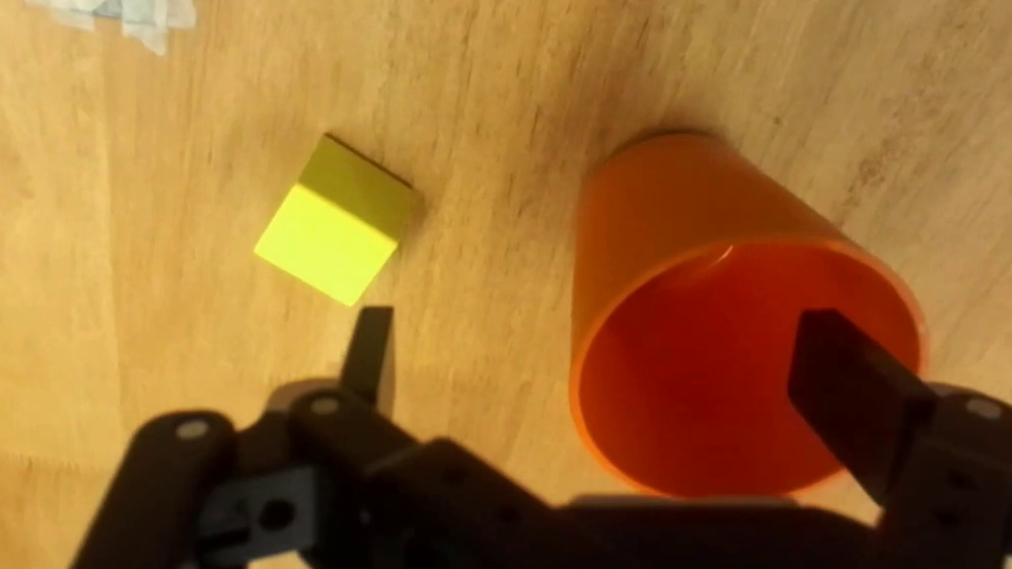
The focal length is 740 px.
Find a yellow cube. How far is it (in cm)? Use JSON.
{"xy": [342, 218], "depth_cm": 21.0}
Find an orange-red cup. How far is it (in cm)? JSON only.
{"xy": [698, 347], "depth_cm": 22.2}
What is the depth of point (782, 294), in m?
0.209
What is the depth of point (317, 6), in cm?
20.9
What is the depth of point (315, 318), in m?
0.263
